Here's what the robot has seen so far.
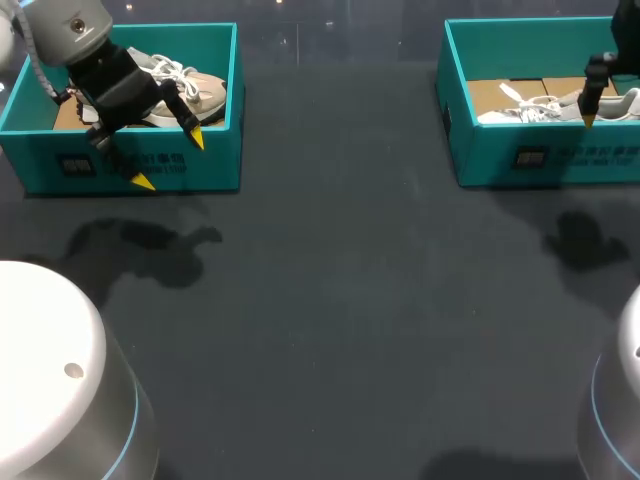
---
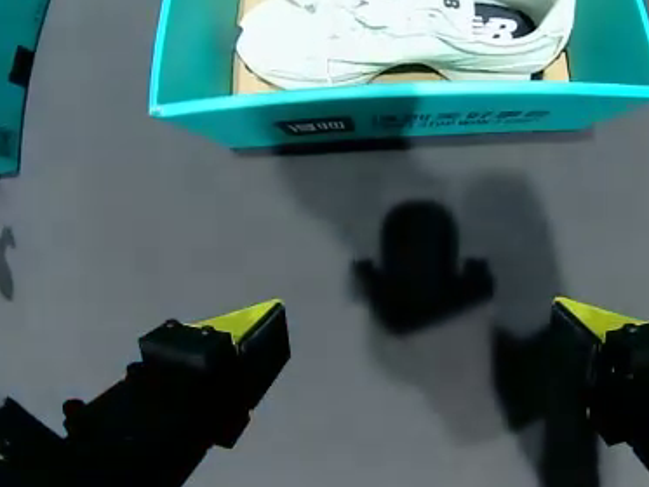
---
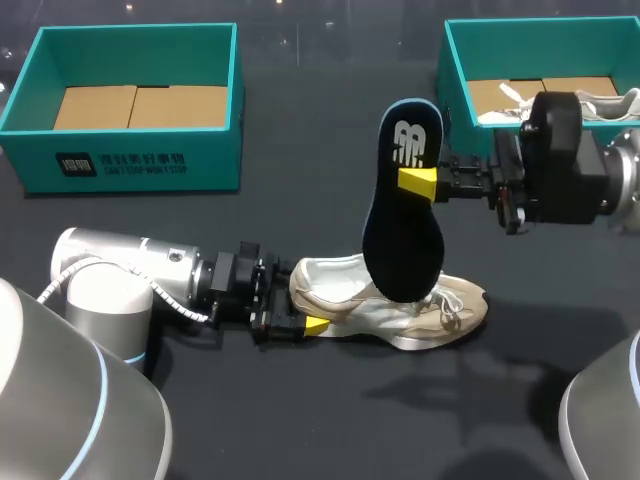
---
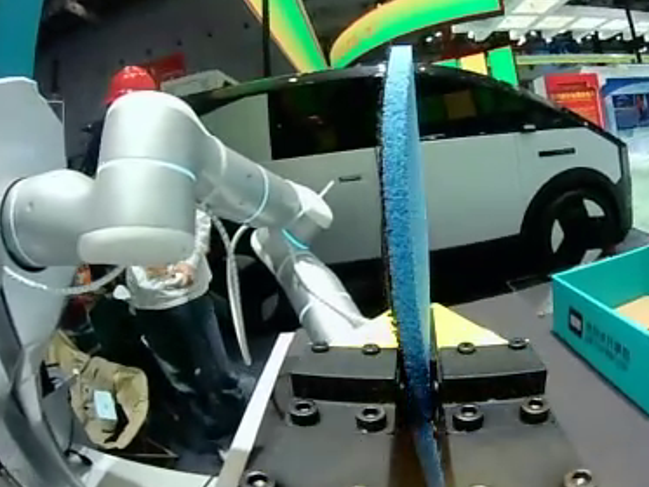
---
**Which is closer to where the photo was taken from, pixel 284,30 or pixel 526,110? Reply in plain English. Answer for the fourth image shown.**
Pixel 526,110 sits closer.

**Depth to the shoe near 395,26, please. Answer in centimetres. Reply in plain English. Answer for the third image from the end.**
It's about 22.0 cm away.

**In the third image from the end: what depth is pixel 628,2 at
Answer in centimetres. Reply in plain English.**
I'd estimate 16.1 cm.

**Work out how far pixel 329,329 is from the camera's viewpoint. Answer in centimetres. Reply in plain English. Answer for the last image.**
57.8 cm, roughly.

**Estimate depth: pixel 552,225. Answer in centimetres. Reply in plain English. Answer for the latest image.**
251.9 cm or so.

